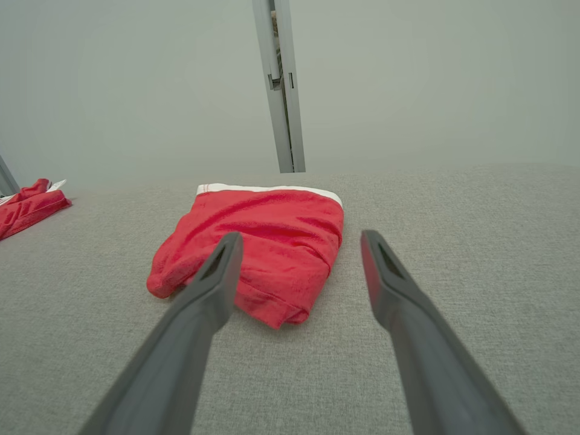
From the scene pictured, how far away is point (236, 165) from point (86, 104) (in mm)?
470

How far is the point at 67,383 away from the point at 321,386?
195mm

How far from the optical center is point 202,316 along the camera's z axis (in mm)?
77

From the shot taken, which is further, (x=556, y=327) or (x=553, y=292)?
(x=553, y=292)

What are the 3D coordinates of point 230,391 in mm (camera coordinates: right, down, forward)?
(-41, 120, 203)

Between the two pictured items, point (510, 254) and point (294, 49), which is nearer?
point (510, 254)

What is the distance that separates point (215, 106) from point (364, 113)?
386mm

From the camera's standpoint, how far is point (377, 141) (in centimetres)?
75.4

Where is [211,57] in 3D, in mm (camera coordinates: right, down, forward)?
(-193, -393, 729)

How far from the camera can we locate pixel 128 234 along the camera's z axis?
38.1cm

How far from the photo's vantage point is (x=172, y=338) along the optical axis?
0.068m

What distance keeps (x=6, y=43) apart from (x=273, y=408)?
116.0 cm

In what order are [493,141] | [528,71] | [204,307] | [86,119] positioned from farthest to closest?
[86,119]
[493,141]
[528,71]
[204,307]

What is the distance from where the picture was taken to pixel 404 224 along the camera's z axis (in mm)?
330

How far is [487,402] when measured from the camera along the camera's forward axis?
5.3 cm

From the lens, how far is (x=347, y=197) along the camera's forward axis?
0.395 meters

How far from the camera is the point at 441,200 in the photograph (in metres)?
0.365

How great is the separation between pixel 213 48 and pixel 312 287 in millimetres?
700

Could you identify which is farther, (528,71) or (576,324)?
(528,71)

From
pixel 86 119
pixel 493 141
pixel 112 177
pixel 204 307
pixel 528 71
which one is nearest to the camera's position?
pixel 204 307

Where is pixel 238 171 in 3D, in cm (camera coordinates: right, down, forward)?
(-14.8, -13.2, 87.2)

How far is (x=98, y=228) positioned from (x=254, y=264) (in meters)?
0.300

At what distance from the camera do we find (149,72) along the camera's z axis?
2.531 feet
